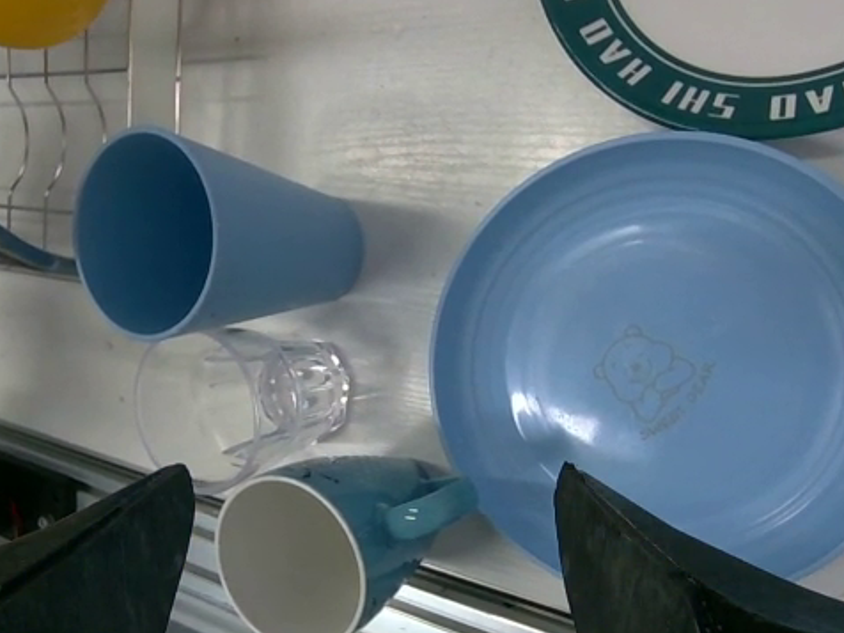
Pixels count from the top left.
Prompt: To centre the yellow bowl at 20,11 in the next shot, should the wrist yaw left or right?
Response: left

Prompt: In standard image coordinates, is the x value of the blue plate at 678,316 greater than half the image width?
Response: yes

